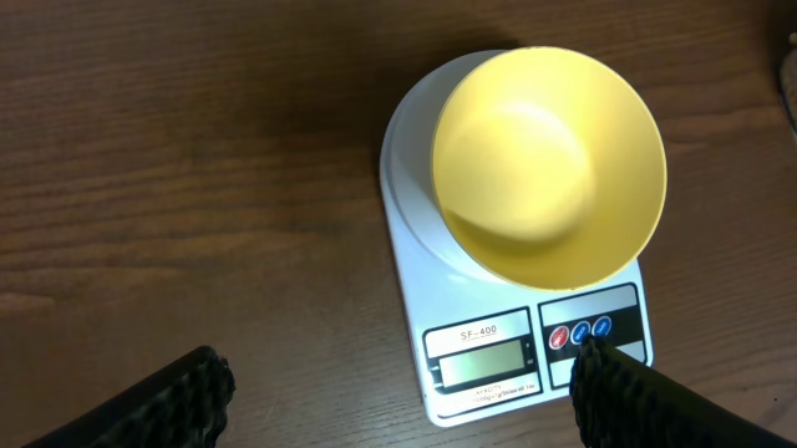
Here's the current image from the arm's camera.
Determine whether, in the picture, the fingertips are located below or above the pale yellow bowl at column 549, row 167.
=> below
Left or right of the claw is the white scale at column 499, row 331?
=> right
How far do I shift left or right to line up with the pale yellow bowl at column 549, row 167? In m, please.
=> right 0.089
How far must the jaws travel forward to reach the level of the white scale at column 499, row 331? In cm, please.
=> 12.1
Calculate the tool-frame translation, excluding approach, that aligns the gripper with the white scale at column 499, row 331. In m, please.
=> right 0.060 / down 0.094
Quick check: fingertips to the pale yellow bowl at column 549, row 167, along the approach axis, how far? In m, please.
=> 0.161
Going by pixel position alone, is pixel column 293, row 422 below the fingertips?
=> yes
